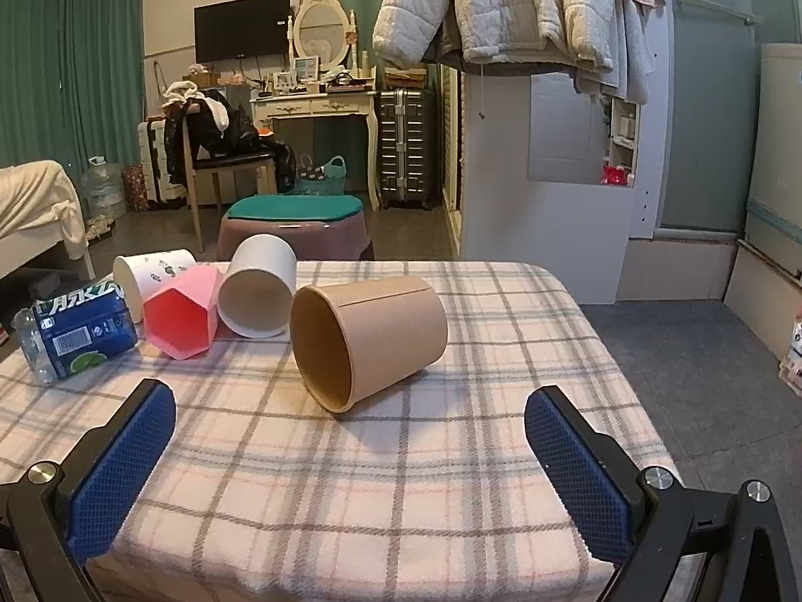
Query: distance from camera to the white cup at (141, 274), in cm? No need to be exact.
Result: Approximately 38 cm.
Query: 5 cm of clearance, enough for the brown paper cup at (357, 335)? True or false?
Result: False
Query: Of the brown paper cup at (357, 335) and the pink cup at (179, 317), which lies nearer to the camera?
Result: That's the brown paper cup.
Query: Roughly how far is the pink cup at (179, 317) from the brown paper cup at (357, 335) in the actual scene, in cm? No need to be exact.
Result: Roughly 17 cm.
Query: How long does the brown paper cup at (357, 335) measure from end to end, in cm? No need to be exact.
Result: 12 cm.
